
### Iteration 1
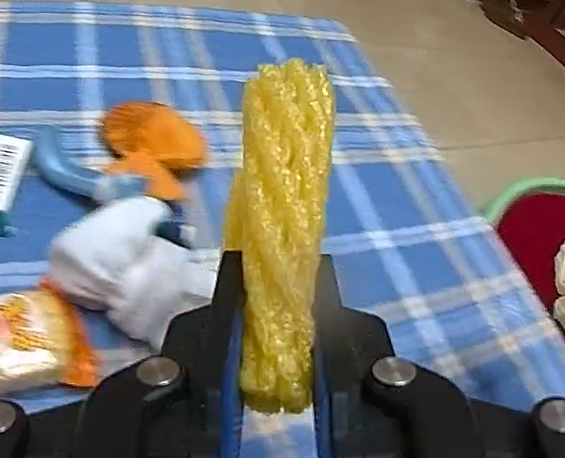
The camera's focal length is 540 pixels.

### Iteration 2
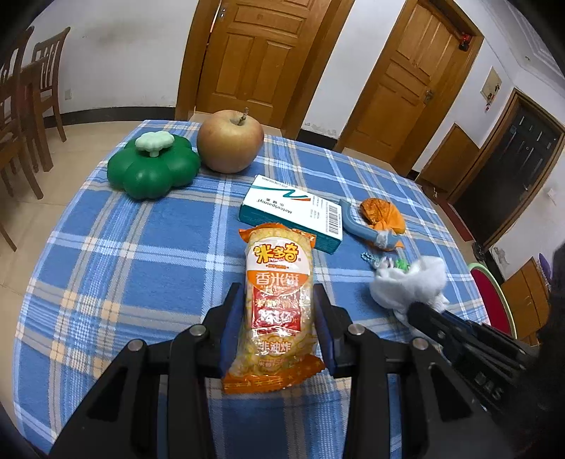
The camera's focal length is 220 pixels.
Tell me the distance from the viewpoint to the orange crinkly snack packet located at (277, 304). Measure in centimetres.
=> 10.5 centimeters.
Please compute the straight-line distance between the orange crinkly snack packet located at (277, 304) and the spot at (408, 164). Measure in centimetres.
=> It's about 244.0 centimeters.
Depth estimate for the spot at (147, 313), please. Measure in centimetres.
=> The spot at (147, 313) sits about 10.8 centimeters away.
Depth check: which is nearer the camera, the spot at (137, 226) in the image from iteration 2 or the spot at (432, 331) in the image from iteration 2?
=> Going with the spot at (432, 331) in the image from iteration 2.
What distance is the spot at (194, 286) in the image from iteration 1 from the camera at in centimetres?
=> Roughly 22.2 centimeters.
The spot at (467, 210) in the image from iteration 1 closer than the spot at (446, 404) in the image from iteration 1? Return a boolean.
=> False
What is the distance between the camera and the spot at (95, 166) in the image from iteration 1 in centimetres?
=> Somewhere near 28.1 centimeters.
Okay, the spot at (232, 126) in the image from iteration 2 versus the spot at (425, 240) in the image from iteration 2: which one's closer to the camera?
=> The spot at (232, 126) in the image from iteration 2 is closer.
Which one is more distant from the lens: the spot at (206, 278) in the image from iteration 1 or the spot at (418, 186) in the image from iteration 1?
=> Looks like the spot at (418, 186) in the image from iteration 1.
